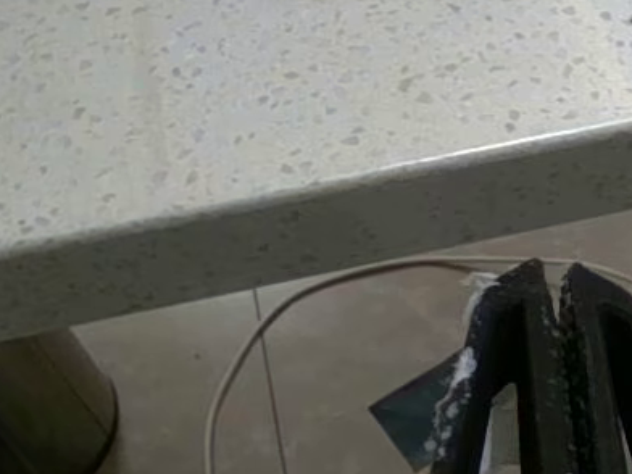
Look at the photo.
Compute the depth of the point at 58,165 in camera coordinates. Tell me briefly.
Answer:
11.3 in, roughly.
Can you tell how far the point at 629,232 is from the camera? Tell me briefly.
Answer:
About 50.1 in from the camera.
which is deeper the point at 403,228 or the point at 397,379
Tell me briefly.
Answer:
The more distant is the point at 397,379.
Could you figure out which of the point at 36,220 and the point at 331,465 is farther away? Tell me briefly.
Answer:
The point at 331,465, it's more distant.
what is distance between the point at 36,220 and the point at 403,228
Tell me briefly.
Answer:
Straight line: 3.7 in.
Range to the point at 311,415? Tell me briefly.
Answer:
Somewhere near 46.9 in.
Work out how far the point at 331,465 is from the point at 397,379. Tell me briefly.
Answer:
The distance is about 5.1 in.
